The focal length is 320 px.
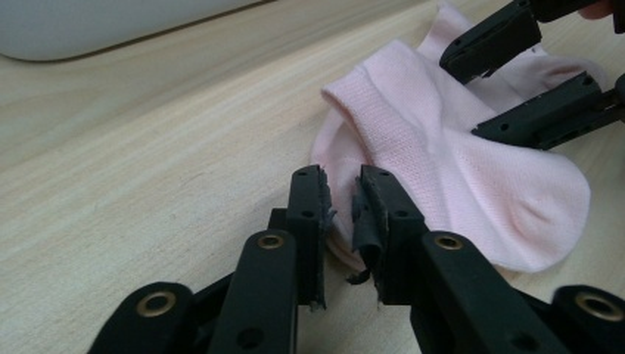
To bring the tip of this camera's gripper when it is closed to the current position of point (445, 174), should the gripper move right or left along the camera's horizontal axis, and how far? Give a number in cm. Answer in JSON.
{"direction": "right", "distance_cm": 3.5}

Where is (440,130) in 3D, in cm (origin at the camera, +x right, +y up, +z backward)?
(4.7, 1.7, -11.8)

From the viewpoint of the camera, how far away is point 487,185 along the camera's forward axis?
109 mm

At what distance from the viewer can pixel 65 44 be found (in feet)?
0.428

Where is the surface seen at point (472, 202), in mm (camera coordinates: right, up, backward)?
(52, -8, -105)

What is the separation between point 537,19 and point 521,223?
9.5 cm

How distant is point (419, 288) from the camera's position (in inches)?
2.54

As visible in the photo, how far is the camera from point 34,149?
4.48 inches

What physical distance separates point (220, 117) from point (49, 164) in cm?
6.2

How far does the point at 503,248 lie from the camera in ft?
0.331

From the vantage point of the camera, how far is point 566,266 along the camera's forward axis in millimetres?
120

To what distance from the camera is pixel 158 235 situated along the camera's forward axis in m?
0.104

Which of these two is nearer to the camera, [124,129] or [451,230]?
[451,230]

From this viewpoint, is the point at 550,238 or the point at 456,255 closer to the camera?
the point at 456,255

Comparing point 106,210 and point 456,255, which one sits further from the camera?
point 106,210

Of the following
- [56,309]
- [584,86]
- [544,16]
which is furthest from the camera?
[544,16]

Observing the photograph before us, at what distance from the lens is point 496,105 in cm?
16.2

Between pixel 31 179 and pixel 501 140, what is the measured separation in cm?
16.9

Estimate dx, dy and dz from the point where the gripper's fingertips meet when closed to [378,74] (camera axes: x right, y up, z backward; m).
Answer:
(0.015, 0.045, -0.004)

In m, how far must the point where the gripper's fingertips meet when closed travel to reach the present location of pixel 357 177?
0.018

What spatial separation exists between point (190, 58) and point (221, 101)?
31 mm

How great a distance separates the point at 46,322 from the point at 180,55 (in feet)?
0.382

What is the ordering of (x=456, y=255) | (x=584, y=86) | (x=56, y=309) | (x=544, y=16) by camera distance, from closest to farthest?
(x=456, y=255) < (x=56, y=309) < (x=584, y=86) < (x=544, y=16)

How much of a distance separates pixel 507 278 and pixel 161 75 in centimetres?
15.8

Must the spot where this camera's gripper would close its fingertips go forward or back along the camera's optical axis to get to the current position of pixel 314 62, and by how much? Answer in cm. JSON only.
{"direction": "forward", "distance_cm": 4.8}

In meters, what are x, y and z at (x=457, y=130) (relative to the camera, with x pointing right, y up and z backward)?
(0.056, 0.018, -0.123)

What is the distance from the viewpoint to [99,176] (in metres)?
0.112
